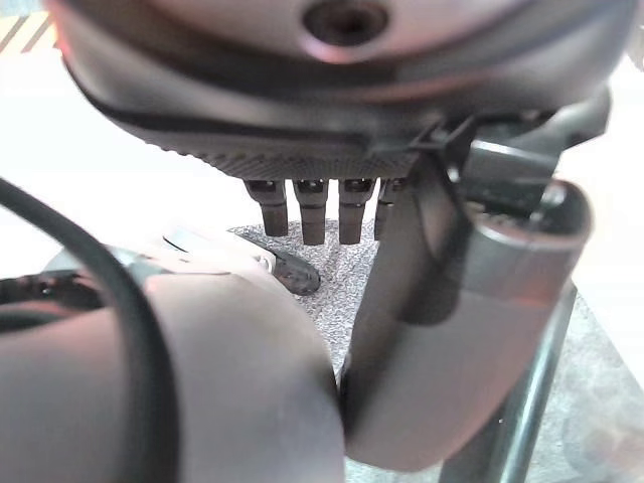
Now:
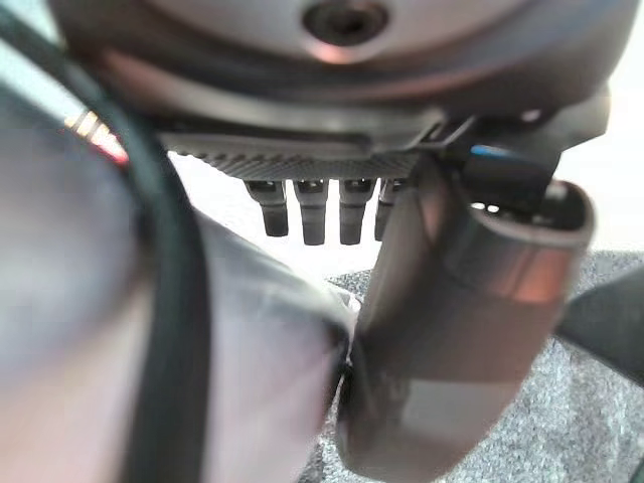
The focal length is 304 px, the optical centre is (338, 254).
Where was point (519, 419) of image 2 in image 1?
hidden
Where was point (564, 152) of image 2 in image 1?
on the gripper
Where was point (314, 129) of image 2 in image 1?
on the gripper
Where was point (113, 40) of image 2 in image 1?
on the gripper
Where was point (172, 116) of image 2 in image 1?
on the gripper
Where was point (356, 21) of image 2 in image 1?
on the gripper
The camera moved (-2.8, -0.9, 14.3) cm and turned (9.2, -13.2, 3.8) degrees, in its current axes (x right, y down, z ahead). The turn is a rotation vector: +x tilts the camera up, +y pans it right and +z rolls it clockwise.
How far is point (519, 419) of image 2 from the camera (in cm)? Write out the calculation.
Match in image 1: hidden, so can't triangulate
Depth ≈ 47.5 cm
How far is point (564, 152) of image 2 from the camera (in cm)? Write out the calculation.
Match in image 1: it moves with the camera, so can't triangulate
Depth ≈ 6.1 cm
